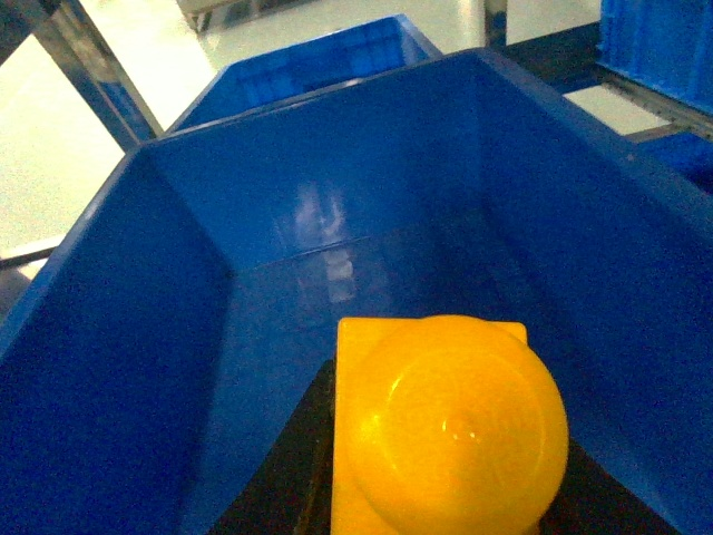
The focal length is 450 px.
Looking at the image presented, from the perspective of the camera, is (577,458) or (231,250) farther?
(231,250)

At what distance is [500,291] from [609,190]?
0.608 ft

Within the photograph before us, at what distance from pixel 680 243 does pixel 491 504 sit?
0.560 feet

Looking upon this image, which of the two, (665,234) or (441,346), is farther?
(665,234)

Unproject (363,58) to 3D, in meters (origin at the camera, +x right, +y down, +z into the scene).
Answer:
(-0.003, -0.379, 0.779)

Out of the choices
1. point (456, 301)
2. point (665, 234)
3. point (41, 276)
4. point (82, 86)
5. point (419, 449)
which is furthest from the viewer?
point (82, 86)

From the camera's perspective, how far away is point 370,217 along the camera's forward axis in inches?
19.15

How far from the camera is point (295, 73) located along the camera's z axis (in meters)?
0.788

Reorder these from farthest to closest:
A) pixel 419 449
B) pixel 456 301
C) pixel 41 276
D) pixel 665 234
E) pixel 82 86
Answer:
pixel 82 86
pixel 456 301
pixel 41 276
pixel 665 234
pixel 419 449

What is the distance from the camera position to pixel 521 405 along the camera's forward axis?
62mm

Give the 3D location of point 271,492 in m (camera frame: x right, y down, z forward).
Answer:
(-0.013, 0.029, 0.061)

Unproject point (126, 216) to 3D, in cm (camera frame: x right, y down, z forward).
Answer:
(-19.4, -4.9, 36.6)

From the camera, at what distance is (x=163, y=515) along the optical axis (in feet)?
0.995

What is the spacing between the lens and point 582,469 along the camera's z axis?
6.6cm

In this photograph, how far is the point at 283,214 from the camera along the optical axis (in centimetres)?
47.5

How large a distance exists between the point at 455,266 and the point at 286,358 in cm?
18.0

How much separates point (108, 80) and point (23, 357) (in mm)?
649

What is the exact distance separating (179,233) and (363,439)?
414 millimetres

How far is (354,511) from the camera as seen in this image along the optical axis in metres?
0.066

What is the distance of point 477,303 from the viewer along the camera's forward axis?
397 millimetres

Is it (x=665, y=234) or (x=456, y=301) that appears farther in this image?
(x=456, y=301)

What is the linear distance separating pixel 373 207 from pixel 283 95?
443 mm

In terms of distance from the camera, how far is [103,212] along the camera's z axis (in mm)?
341
